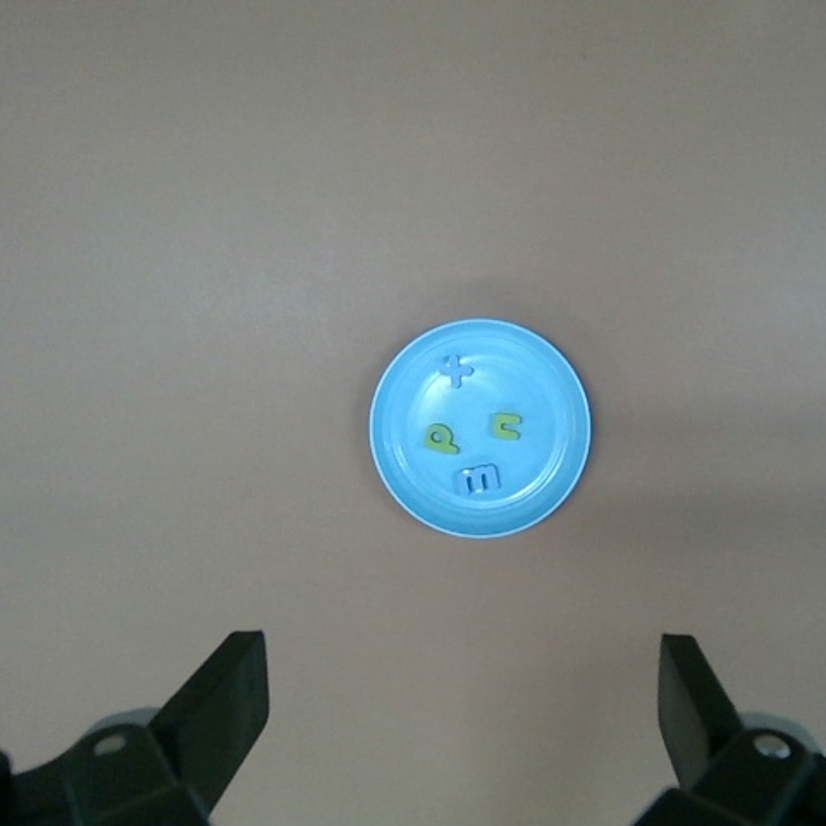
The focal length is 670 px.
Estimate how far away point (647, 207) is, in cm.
61.1
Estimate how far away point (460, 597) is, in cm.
64.5
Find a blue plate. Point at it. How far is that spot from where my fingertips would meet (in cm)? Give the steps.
Where the fingertips would meet: at (462, 672), depth ~ 16.4 cm
Blue plate: at (482, 413), depth ~ 62.2 cm
Forward = object depth - fingertip depth = 62.2 - 16.4 = 45.8 cm
Right of the fingertips ~ -1.0 cm
Down from the fingertips ~ -6.8 cm
Distance = sqrt(forward**2 + right**2 + down**2) = sqrt(45.8**2 + (-1.0)**2 + (-6.8)**2) = 46.3 cm
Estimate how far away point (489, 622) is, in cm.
64.8
